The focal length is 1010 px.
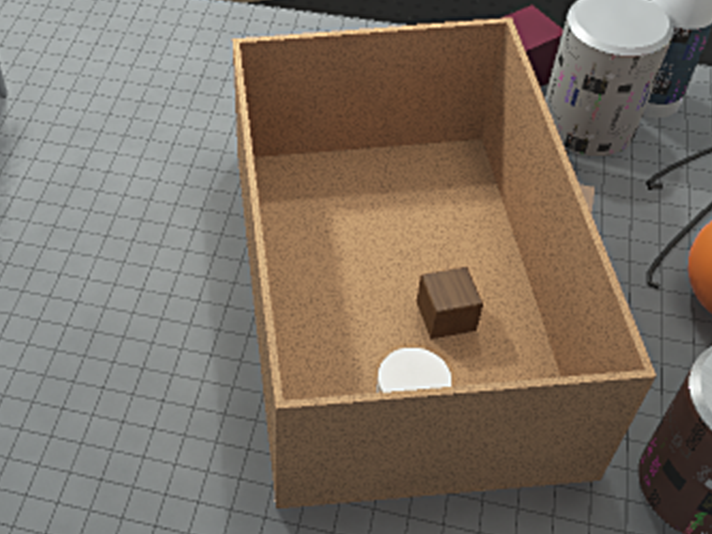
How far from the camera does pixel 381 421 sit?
1.808 feet

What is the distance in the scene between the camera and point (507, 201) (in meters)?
0.768

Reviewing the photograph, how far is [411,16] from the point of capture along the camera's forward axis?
6.292ft

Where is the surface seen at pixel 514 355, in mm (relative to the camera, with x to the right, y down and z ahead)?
(105, 59, 696)

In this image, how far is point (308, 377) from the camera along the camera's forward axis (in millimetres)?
675

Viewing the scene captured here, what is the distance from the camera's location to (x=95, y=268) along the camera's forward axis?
72.3 cm

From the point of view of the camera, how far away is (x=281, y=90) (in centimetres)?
74.6

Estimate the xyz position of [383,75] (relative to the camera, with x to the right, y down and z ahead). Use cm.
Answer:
(2.0, -14.2, 75.1)

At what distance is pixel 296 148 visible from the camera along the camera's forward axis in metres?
0.796

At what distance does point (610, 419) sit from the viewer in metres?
0.585

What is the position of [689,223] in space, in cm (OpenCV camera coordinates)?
(24.4, -3.3, 77.8)

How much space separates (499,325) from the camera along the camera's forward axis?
0.710 metres
